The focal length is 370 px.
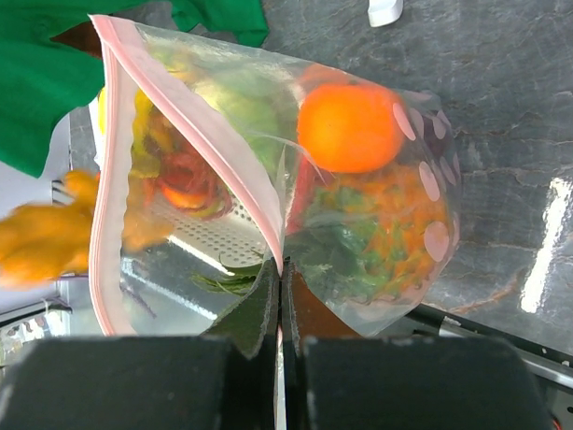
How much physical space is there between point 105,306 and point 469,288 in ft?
1.119

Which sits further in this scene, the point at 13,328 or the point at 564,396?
the point at 13,328

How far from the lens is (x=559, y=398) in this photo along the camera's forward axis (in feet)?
1.095

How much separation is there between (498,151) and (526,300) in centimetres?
14.4

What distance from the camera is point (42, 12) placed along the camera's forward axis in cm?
33.8

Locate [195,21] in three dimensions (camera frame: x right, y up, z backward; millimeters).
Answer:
(-124, 263, -495)

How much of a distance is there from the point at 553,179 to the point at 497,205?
4.9 centimetres

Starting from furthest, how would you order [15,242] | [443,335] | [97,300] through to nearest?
[443,335], [15,242], [97,300]

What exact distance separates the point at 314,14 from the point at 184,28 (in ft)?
0.667

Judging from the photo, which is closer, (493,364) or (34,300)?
(493,364)

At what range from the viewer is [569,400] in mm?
331

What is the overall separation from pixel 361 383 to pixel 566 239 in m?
0.380

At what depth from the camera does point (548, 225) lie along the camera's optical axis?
0.328 m

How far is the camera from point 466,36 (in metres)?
0.343

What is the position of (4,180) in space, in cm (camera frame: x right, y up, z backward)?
(-58.6, 7.1, -75.1)

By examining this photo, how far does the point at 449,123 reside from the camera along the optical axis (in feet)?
1.173

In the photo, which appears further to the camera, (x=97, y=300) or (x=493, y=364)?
(x=97, y=300)

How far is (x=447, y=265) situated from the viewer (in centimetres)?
38.1

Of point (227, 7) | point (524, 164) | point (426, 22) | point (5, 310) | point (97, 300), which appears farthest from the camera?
point (5, 310)

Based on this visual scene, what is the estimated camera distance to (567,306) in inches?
12.92

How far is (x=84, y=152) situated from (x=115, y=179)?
0.680 metres

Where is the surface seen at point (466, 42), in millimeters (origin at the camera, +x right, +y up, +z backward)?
(170, 163, -344)

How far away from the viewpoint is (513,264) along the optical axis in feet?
1.140
